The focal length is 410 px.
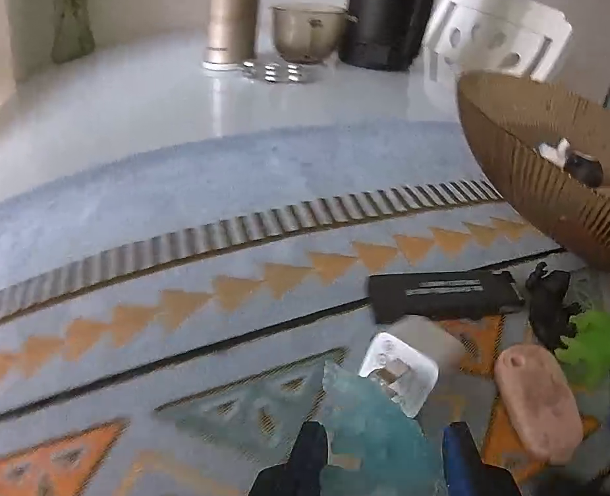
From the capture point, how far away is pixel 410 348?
0.13 m

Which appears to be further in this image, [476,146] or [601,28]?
[601,28]

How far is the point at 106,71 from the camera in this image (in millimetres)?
527

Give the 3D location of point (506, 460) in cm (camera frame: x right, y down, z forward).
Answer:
(7.9, 8.2, 12.9)

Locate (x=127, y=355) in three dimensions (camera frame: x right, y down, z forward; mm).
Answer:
(-80, 43, 163)

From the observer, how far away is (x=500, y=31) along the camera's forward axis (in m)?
0.67

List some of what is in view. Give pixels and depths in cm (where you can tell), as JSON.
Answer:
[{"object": "vase", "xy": [70, 21]}, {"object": "metal canister", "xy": [234, 0], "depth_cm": 43.5}, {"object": "teal toy", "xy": [379, 442], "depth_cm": 9.4}, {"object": "black flat bar", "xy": [443, 295], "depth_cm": 18.2}, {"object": "white cube charger", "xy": [402, 369], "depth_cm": 12.7}, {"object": "small steel bowl", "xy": [307, 30], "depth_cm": 47.2}]

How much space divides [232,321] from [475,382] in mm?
112

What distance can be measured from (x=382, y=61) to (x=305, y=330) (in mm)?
459

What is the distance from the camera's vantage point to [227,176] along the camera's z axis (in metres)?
0.27

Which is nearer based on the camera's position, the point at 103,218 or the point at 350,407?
the point at 350,407

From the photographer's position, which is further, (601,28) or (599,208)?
(601,28)

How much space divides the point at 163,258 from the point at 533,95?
13.84 inches

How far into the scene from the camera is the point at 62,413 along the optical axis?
140 millimetres

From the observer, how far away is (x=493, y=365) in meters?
0.17

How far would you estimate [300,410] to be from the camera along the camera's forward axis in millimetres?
147

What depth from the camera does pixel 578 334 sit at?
0.16 meters
